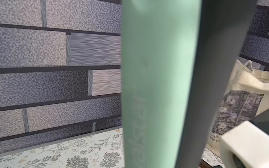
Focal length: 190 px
**Question:** Answer this for the image: the point at x=252, y=78 closer to the camera than the point at x=92, y=65?
**Answer:** Yes

**Question:** Does the camera see the point at x=260, y=28 from a shorter distance than the point at x=53, y=150?
**Answer:** No

**Question:** Tell me the distance from the camera to the point at x=48, y=118.
**Answer:** Around 56.8 centimetres

**Question:** What's the distance between the point at x=54, y=18 and the point at x=260, y=28?
**Answer:** Around 69.9 centimetres

**Question:** Depth to the point at x=54, y=18, please.
**Answer:** Around 50.0 centimetres

**Question:** What depth would a depth sensor at the camera report for the point at x=16, y=42?
**Answer:** Around 46.8 centimetres

